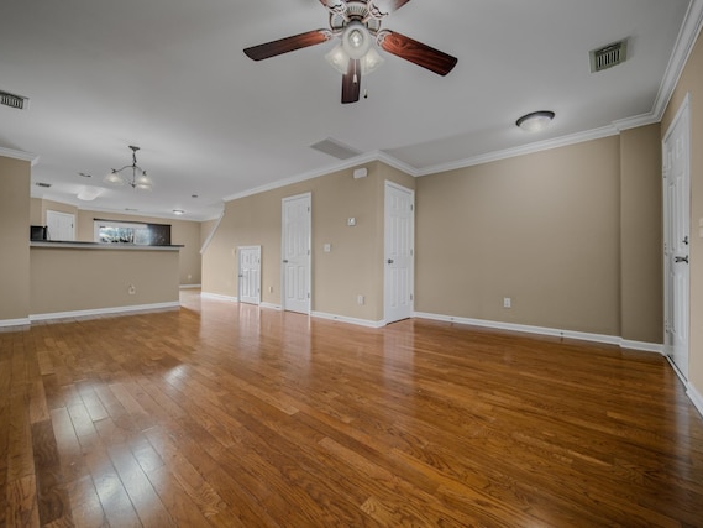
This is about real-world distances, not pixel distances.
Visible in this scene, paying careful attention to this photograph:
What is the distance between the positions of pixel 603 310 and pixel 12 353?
6244 millimetres

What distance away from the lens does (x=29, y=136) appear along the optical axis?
3.77 meters

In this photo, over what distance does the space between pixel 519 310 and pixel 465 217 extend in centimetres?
151

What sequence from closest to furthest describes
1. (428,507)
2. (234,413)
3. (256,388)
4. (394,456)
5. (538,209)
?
(428,507), (394,456), (234,413), (256,388), (538,209)

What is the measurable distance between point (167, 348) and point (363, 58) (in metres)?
3.22

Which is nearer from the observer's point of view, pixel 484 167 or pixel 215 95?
pixel 215 95

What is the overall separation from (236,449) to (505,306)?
3.69 metres

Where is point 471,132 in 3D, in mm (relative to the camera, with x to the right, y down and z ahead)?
(1436, -1561, 3469)

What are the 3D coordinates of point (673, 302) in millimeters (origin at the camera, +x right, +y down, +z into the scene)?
(2897, 341, 2558)

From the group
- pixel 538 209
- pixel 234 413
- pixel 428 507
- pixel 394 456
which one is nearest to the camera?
pixel 428 507

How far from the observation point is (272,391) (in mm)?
2087

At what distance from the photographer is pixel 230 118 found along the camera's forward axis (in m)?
3.24

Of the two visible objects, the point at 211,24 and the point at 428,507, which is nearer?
the point at 428,507

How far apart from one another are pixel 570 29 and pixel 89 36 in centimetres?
326

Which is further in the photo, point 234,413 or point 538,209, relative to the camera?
point 538,209

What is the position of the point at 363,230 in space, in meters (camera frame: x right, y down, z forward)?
(0.19, -0.49, 4.32)

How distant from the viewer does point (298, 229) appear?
210 inches

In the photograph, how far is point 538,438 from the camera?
1517 mm

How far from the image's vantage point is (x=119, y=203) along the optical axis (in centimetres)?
820

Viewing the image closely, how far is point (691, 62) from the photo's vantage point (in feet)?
6.44

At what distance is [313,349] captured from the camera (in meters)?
3.09

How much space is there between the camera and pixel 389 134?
3560 mm

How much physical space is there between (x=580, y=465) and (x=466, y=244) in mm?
3327
